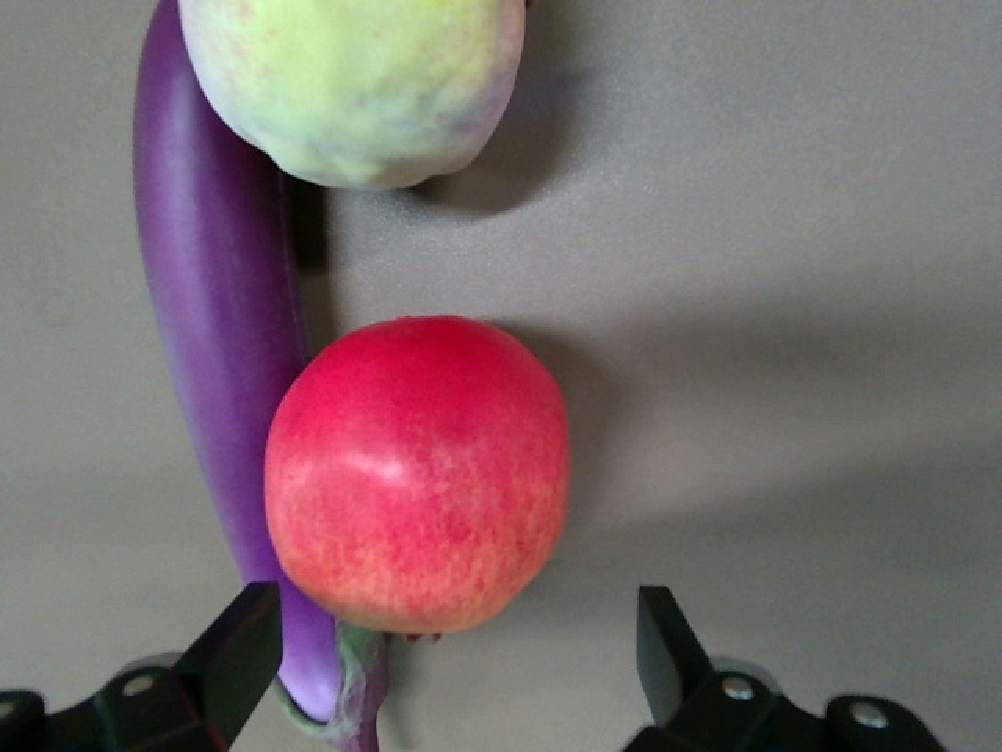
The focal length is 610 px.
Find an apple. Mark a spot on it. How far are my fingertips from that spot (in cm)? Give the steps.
Where the fingertips would meet: pixel (465, 599), depth: about 16.4 cm
Apple: pixel (418, 453), depth: about 12.3 cm
Ahead = object depth - fingertip depth = 12.3 - 16.4 = -4.1 cm
Right of the fingertips: about -0.7 cm
Down from the fingertips: about -4.5 cm
Straight-line distance = sqrt(ahead^2 + right^2 + down^2) = sqrt((-4.1)^2 + (-0.7)^2 + (-4.5)^2) = 6.1 cm
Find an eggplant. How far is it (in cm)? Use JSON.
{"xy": [210, 191], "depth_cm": 15.1}
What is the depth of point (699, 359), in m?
0.174
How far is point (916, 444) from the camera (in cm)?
16.5
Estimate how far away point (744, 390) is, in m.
0.173
